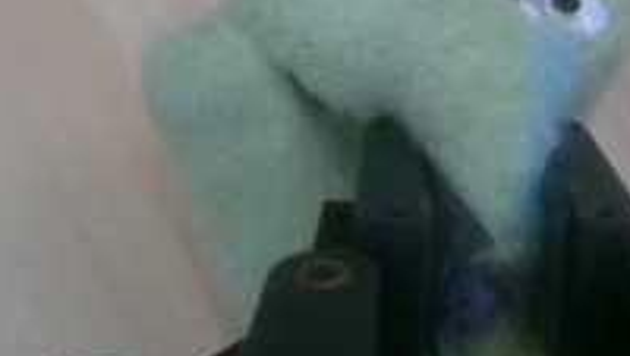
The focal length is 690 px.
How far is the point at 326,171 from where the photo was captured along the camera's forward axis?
0.383 ft

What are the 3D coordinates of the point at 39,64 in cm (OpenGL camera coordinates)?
(-6.3, 2.7, -16.7)

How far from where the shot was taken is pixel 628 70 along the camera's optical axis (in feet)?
0.530

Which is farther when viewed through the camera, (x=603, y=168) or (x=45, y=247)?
(x=45, y=247)

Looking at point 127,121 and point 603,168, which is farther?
point 127,121

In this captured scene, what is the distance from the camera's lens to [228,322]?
0.525ft

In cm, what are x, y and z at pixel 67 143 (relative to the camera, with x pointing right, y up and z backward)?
(-5.6, 0.8, -16.5)

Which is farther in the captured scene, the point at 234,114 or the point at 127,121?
the point at 127,121

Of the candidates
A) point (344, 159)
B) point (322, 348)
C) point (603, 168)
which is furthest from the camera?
point (344, 159)

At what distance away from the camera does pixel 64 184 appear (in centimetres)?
16.4

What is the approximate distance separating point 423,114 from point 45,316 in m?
0.108

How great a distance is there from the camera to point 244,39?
12.2 centimetres

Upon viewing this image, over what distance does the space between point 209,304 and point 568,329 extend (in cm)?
10.0

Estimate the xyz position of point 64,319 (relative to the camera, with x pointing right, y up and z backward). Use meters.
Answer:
(-0.054, -0.031, -0.161)

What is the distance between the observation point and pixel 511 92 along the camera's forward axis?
0.090m

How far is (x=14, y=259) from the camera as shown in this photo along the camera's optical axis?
0.163 m

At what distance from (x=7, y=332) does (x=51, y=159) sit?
0.126 ft

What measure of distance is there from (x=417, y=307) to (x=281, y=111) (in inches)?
2.03

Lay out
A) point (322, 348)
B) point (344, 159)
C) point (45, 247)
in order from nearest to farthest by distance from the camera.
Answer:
point (322, 348)
point (344, 159)
point (45, 247)

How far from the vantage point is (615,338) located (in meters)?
0.074

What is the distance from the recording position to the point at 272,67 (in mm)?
119

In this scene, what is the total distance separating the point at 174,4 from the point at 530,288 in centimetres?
11.4

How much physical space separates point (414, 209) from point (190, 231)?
0.308 ft
